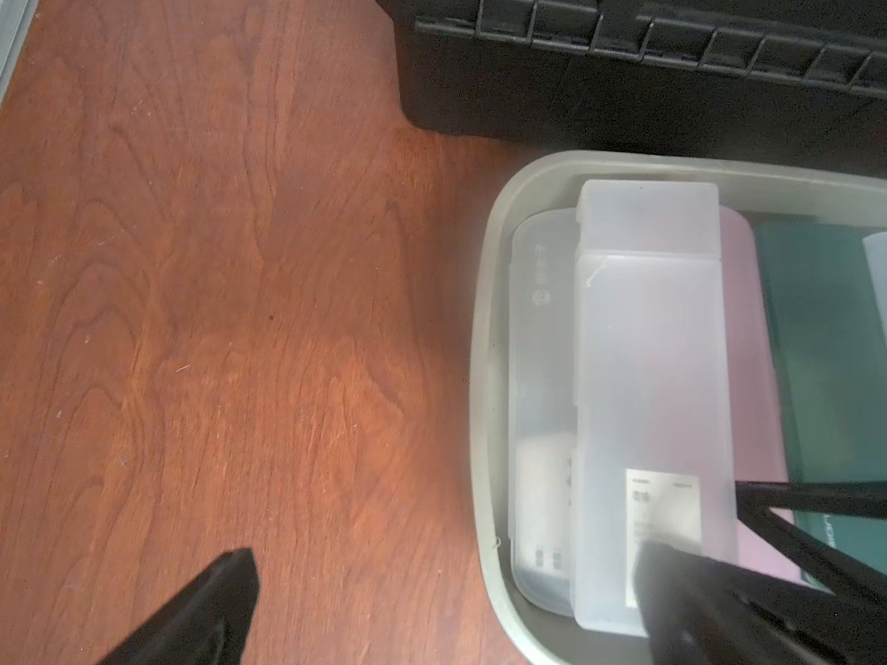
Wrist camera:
The separation between the fingertips and the pink pencil case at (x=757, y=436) measures 22.1 cm.
In the wrist camera view, aligning the jaws with the black toolbox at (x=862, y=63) takes a move of 21.1 cm right and 10.8 cm up.
The axial distance from the jaws to the black toolbox is 18.2 cm.
